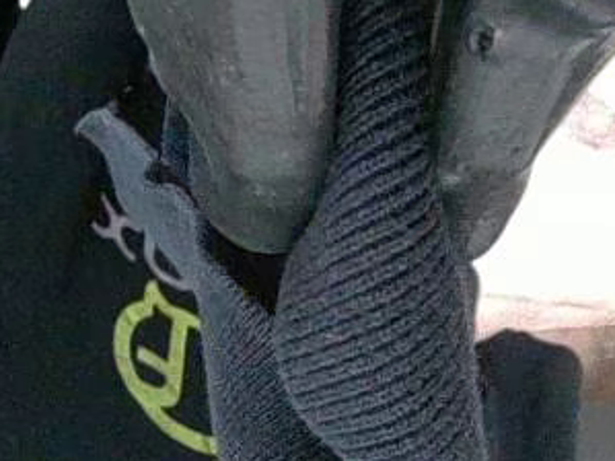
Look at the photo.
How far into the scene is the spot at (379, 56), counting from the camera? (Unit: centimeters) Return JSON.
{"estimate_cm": 6.5}

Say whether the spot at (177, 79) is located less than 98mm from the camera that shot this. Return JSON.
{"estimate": true}

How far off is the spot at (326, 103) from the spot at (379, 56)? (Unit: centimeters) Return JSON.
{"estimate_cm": 0.6}

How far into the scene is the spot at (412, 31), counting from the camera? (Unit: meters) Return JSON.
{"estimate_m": 0.064}

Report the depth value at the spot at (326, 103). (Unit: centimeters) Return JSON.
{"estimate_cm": 6.4}

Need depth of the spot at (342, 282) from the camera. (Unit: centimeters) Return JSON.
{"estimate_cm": 6.9}

